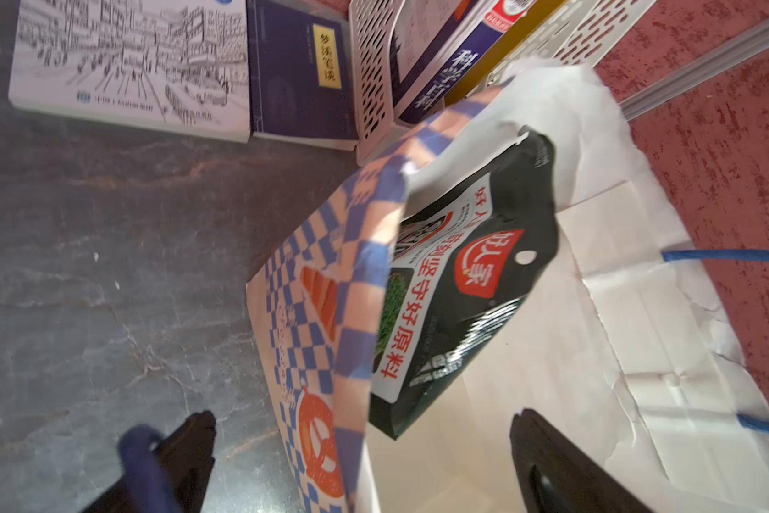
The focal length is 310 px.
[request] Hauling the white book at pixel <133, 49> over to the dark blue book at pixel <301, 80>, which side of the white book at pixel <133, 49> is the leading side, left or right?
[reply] Right
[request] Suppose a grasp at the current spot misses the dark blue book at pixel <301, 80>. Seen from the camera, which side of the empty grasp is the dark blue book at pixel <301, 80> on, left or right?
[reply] Left
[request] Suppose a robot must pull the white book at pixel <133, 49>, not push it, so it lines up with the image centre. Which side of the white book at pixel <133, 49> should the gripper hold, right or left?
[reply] Right
